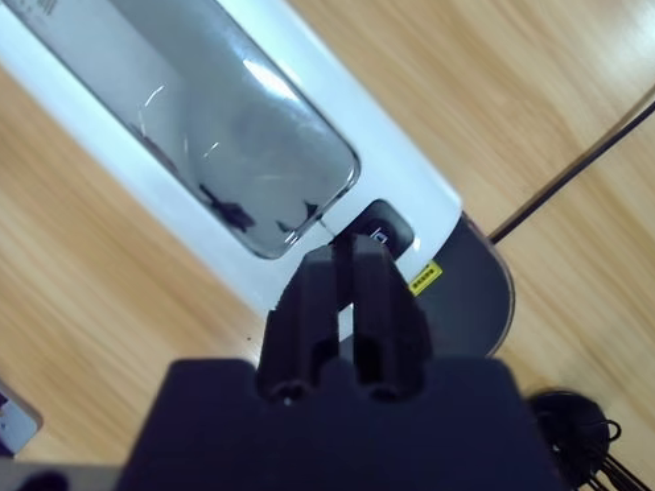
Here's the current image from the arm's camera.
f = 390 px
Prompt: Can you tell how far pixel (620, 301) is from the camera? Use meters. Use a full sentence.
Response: From where the picture was taken, pixel (620, 301) is about 0.36 metres away.

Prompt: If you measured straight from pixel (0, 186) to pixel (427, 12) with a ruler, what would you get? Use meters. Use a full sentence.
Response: A straight line from pixel (0, 186) to pixel (427, 12) would be 0.40 metres long.

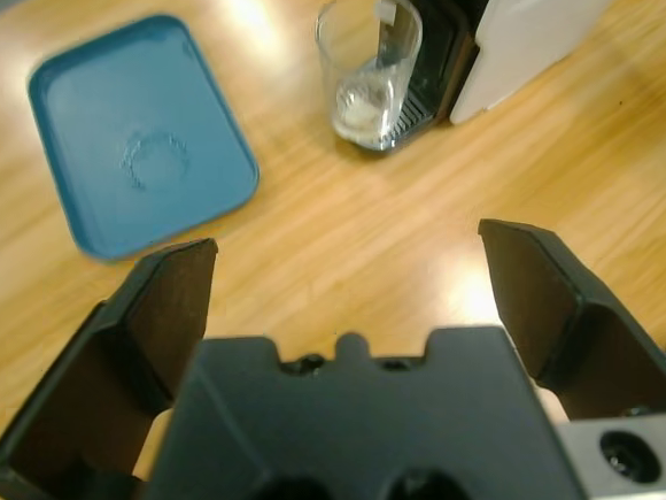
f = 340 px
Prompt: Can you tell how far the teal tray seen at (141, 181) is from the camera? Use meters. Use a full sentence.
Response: From where the picture was taken, the teal tray seen at (141, 181) is about 0.32 metres away.

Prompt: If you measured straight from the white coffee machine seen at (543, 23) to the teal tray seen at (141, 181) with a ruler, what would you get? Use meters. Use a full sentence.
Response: A straight line from the white coffee machine seen at (543, 23) to the teal tray seen at (141, 181) would be 0.36 metres long.

